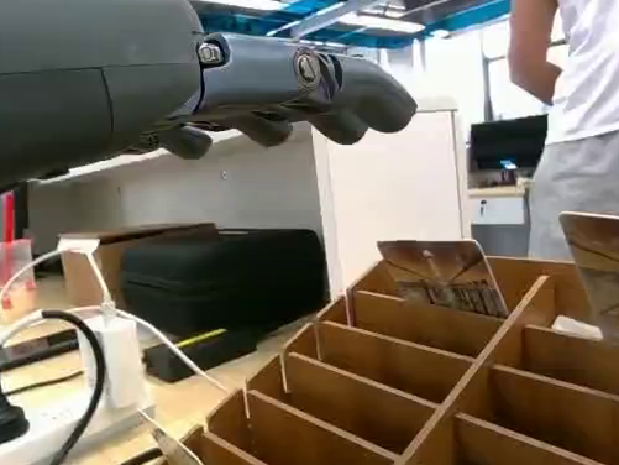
Pixel column 562, row 440 is at a depth of 20.4 cm.
In this image, the depth of pixel column 116, row 188 is roughly 110.1 cm.
Pixel column 314, row 443 lies at roughly 24.2 cm from the camera.
